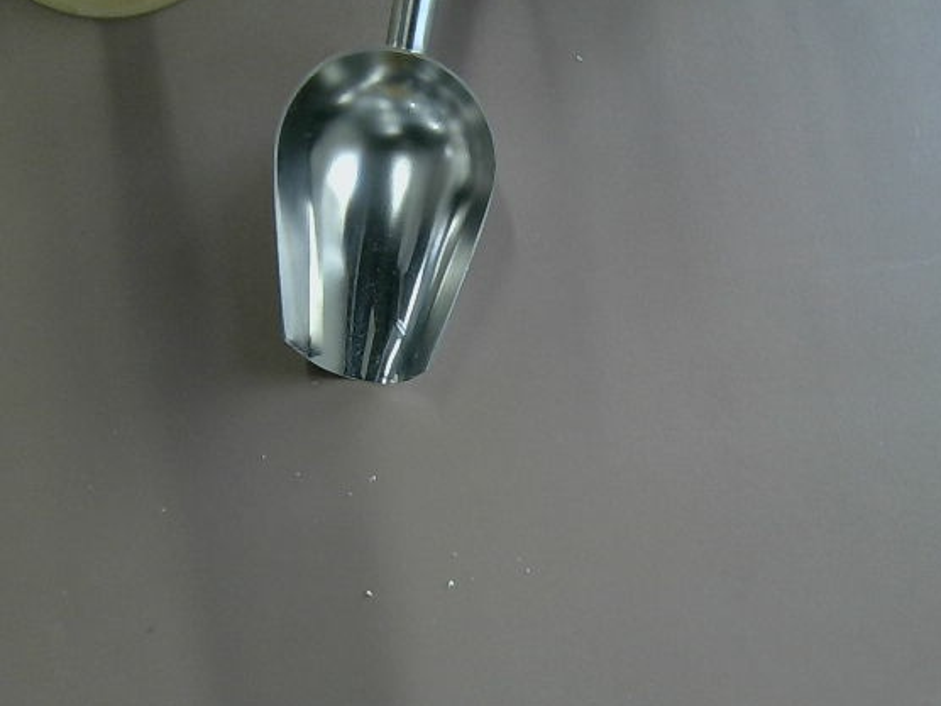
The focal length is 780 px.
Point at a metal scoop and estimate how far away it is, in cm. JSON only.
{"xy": [385, 163], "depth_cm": 35.5}
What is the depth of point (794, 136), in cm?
38.8
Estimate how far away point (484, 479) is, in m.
0.38
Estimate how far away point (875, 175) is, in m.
0.39
